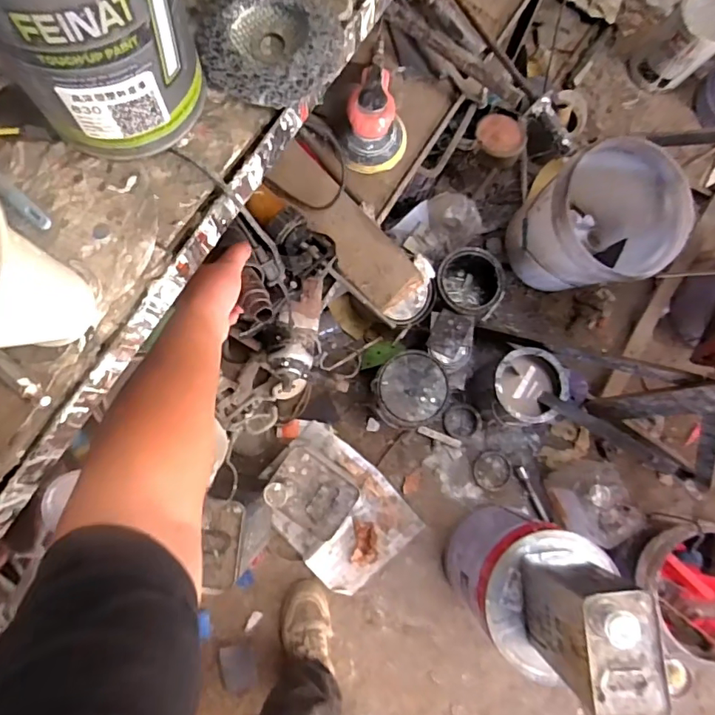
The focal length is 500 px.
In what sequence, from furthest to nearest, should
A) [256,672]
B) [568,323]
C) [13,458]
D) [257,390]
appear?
[568,323] → [256,672] → [257,390] → [13,458]

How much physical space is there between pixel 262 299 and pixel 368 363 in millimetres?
714

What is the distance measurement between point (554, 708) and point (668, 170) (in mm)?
1261

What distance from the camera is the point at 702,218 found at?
4.524 ft

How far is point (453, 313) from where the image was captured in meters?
1.16

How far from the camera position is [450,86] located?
33.12 inches

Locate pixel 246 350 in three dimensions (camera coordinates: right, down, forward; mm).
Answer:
(-171, -10, 776)

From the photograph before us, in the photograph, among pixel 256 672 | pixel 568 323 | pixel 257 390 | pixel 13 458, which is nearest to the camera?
pixel 13 458

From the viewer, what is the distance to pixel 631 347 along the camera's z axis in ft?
4.33

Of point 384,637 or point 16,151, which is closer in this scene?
point 16,151

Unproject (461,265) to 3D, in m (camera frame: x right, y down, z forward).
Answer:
(0.266, -0.236, 1.278)

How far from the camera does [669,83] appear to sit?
4.523 feet

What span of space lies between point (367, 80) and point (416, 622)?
1.18 metres

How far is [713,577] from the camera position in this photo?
43.11 inches

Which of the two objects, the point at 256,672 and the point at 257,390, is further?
the point at 256,672

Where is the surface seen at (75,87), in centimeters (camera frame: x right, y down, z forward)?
(-14.0, -13.4, 25.1)

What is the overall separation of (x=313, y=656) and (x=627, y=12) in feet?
6.25

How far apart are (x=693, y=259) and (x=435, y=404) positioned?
942 millimetres

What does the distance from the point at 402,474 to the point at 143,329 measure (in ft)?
3.33

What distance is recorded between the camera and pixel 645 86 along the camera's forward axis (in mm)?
1406

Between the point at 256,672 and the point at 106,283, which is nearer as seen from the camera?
the point at 106,283

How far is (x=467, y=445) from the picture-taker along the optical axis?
1.28 metres

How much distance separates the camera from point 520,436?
1272 mm
